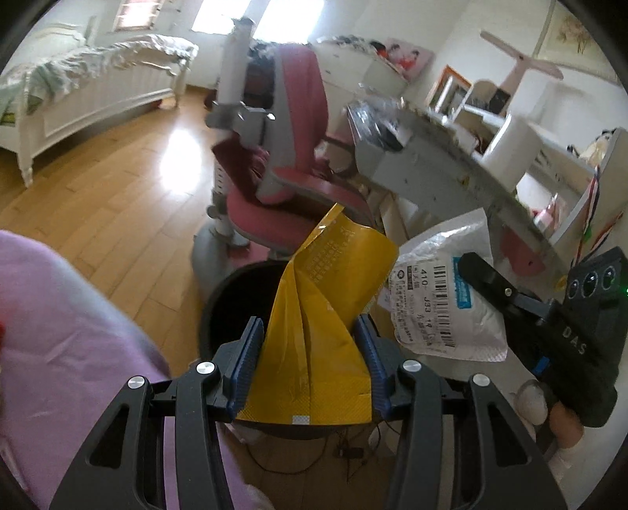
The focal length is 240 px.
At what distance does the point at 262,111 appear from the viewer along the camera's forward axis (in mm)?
450

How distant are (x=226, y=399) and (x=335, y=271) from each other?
75 mm

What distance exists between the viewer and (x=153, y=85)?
1.387m

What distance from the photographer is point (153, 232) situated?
87.7cm

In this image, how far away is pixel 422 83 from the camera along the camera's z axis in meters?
1.639

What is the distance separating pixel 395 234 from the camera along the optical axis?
1.096 metres

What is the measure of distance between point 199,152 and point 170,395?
1.758 m

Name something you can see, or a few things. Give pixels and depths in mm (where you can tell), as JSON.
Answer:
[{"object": "purple round table", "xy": [59, 353]}, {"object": "pink desk chair", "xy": [283, 184]}, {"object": "white desk", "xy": [432, 157], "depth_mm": 262}, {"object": "mailer", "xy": [444, 298]}, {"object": "crumpled yellow foil bag", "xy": [318, 337], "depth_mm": 97}, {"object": "open black trash bin", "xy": [232, 298], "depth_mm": 366}]

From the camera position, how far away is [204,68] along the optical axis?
2.293 meters

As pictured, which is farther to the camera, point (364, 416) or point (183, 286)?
point (183, 286)

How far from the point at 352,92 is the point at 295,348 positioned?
86.30 inches

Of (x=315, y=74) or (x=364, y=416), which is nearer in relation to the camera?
(x=364, y=416)

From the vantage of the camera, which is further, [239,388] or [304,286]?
[304,286]

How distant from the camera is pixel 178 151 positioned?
1.365 metres

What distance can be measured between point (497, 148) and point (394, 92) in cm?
219.2

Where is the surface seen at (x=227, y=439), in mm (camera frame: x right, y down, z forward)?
(-219, 478, 497)

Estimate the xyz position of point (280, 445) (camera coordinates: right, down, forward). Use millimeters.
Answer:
(-78, 517, 538)

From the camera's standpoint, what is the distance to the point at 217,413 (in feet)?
0.193
